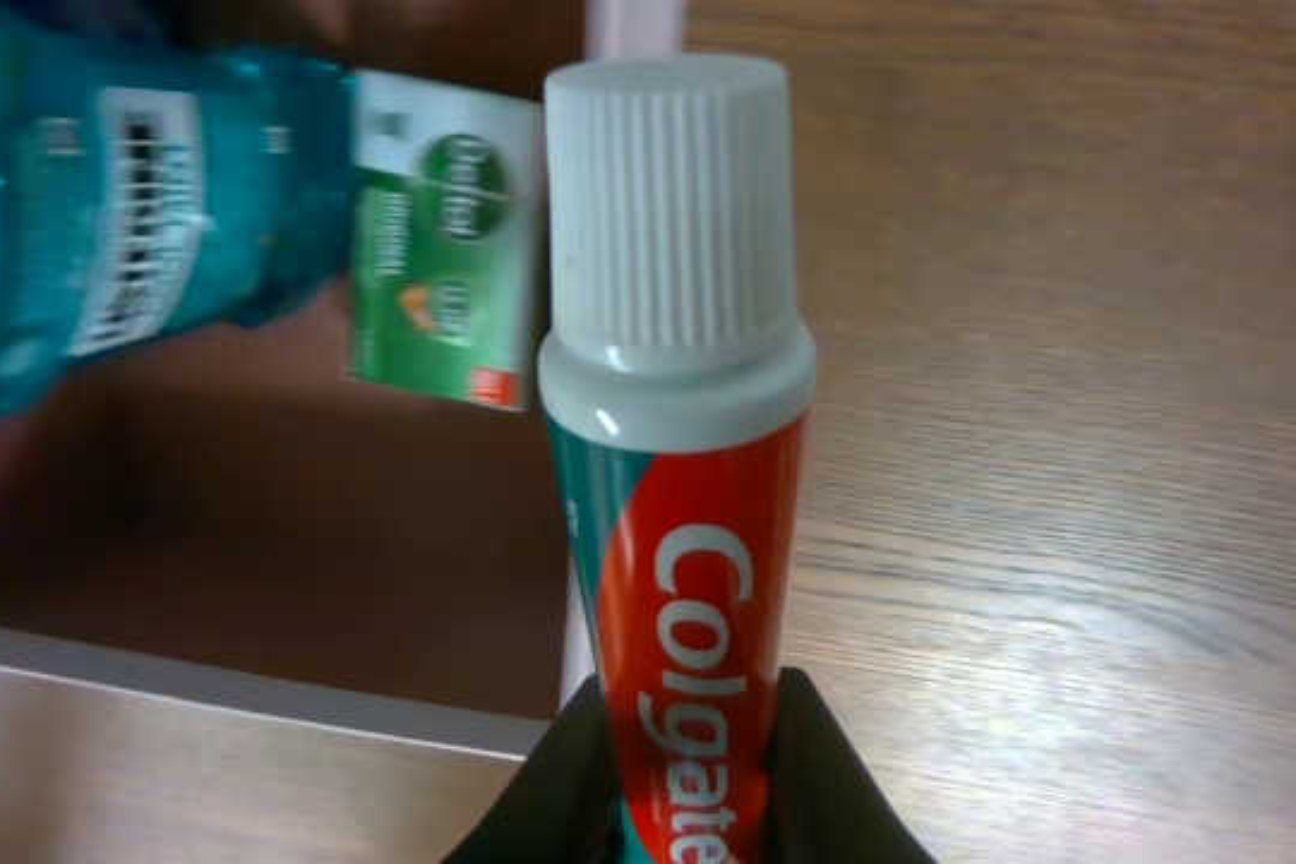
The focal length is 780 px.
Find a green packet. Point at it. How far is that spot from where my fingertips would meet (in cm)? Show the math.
Where the fingertips would meet: at (673, 715), depth ≈ 9.5 cm
Green packet: at (450, 140), depth ≈ 20.6 cm
Forward = object depth − fingertip depth = 20.6 − 9.5 = 11.1 cm
Right of the fingertips ≈ -5.9 cm
Down from the fingertips ≈ -11.2 cm
Total distance = √(forward² + right² + down²) = √(11.1² + (-5.9)² + (-11.2)²) = 16.8 cm
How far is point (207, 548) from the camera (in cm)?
27.2
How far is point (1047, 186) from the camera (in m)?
0.217
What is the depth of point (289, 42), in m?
0.228
